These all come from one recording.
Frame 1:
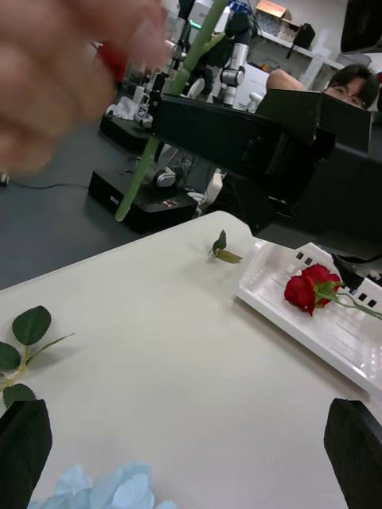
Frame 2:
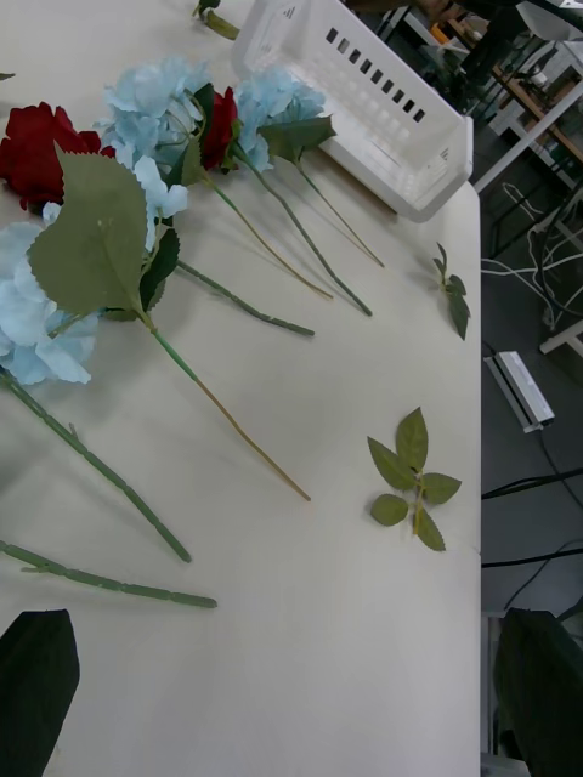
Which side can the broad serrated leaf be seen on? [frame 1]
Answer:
left
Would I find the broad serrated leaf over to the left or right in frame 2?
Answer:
right
